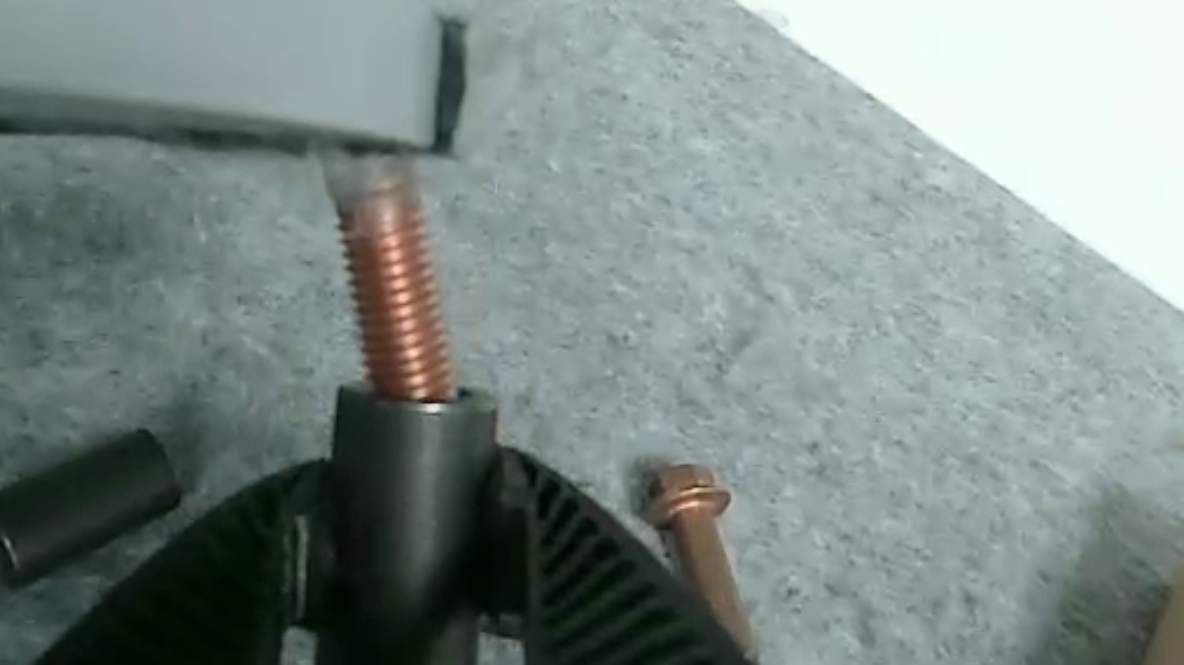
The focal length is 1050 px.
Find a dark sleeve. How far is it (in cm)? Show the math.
Location: (73, 505)
Edge pixels: (55, 465), (98, 547)
Apparent size = sqrt((98 - 55)**2 + (547 - 465)**2) = 93 px
Real size ~ 1.7 cm
Distance = focal length * real size / apparent size = 1050 * 1.7 / 93 = 19.2 cm
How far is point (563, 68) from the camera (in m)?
0.379
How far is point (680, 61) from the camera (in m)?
0.410
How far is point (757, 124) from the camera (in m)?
0.396
